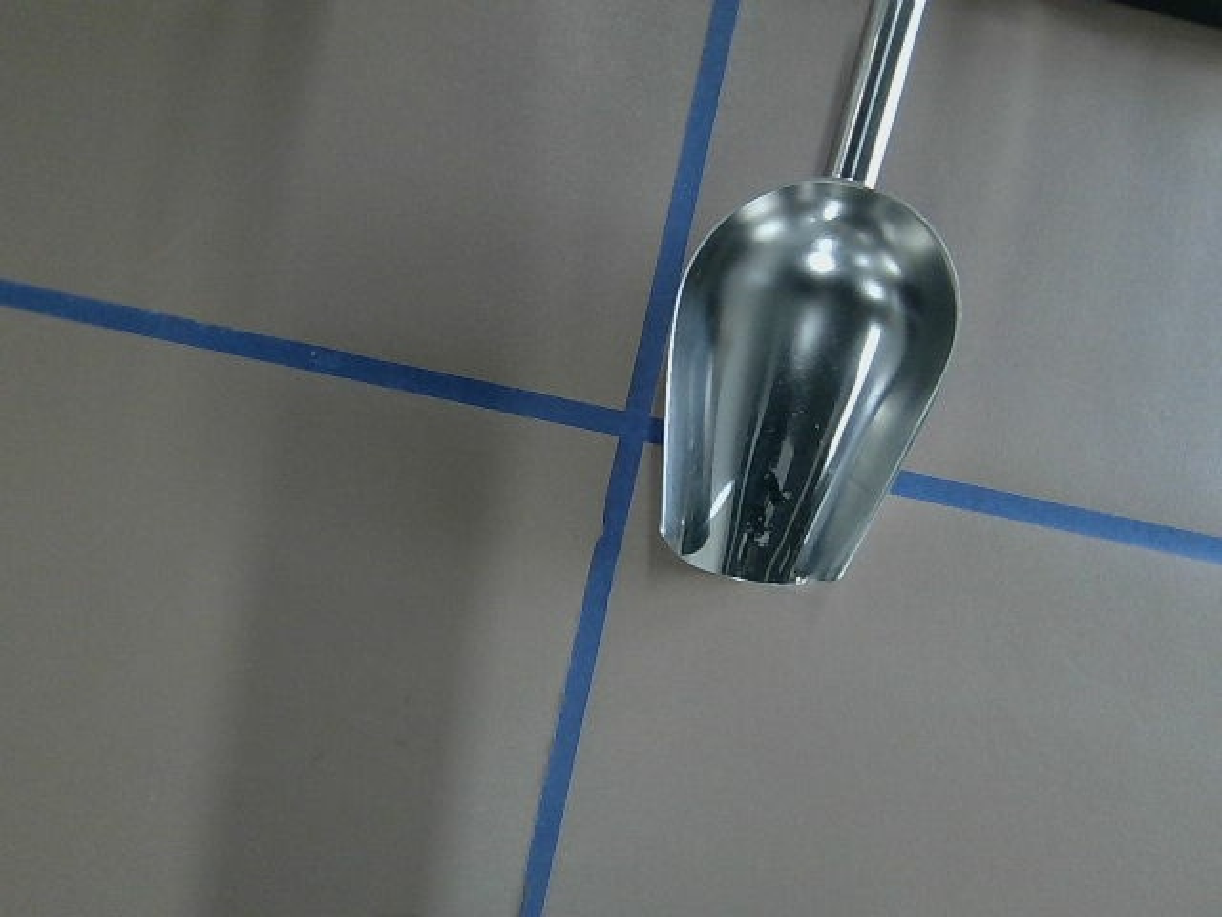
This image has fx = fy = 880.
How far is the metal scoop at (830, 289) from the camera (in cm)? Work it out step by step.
Actual span ~ 9.0 cm
Endpoints: (696, 256), (956, 321)
Apparent span = sqrt((956 - 696)**2 + (321 - 256)**2) = 268 px
Depth = focal length * actual span / apparent span = 880 * 9.0 / 268 = 29.6 cm
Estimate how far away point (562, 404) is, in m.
0.34
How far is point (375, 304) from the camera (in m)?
0.33
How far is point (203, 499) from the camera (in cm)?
33.4
